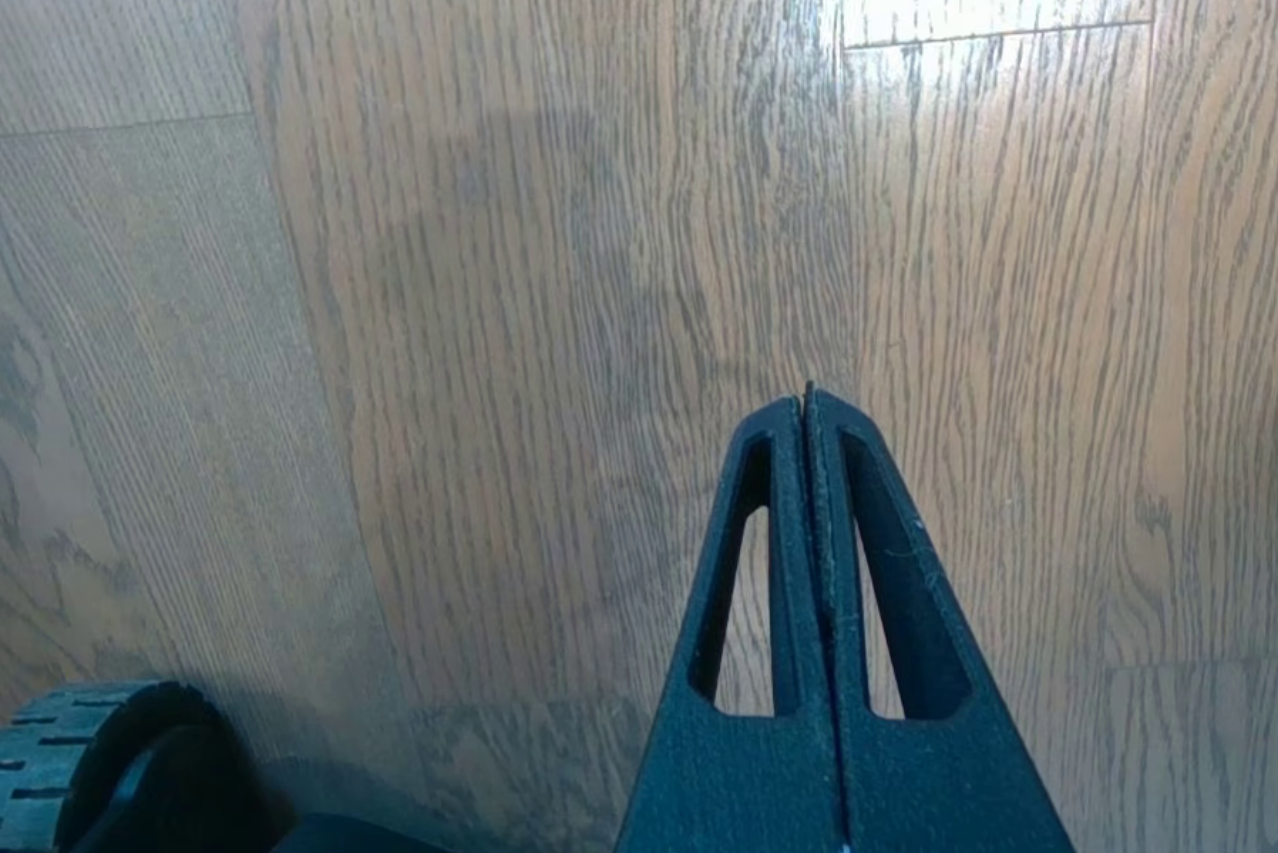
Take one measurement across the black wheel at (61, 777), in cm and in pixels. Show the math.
True size ≈ 6.0 cm
Endpoints: (11, 720), (97, 818)
Size in pixels = √((97 − 11)² + (818 − 720)²) = 130 px
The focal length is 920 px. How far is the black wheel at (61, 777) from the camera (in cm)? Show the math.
Depth = focal length × true size ÷ size in pixels = 920 × 6.0 ÷ 130 = 42.5 cm
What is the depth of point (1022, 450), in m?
0.438
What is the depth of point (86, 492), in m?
0.453
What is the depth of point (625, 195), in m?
0.397
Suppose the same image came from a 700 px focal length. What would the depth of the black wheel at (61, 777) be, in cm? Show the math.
Depth = focal length × true size ÷ size in pixels = 700 × 6.0 ÷ 130 = 32.3 cm
